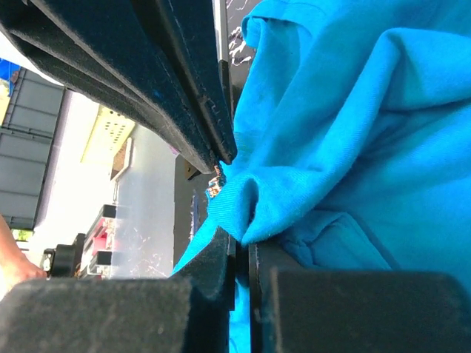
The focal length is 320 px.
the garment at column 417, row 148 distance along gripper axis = 1.0 centimeters.
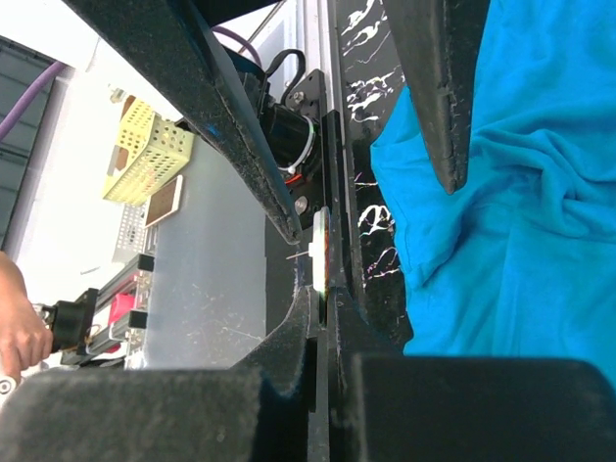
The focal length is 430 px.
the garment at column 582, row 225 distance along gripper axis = 5.3 centimeters.
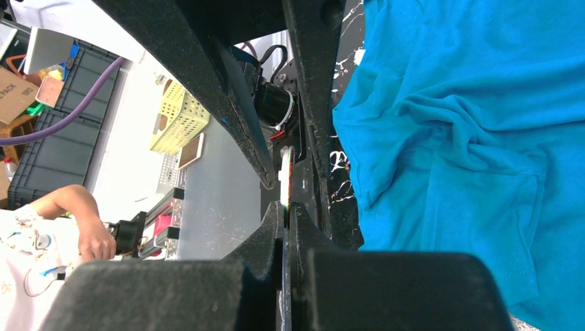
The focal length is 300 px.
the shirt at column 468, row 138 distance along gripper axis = 5.4 centimeters.
